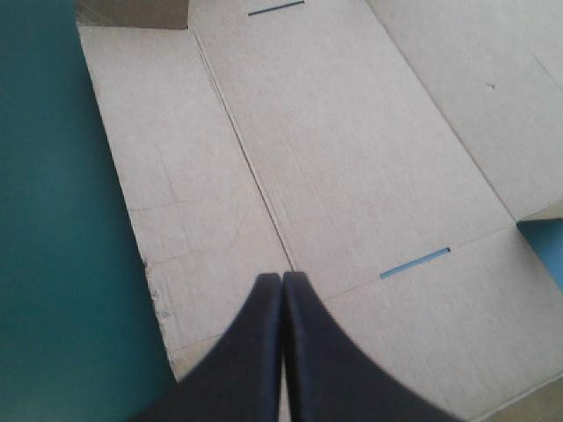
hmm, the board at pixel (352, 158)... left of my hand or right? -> Right
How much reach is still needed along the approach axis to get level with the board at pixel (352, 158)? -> ~9.5 inches
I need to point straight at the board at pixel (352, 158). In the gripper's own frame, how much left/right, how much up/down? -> Right 2.4 inches and down 1.2 inches
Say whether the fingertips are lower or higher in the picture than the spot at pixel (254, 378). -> Higher
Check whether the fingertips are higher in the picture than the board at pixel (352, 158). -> No
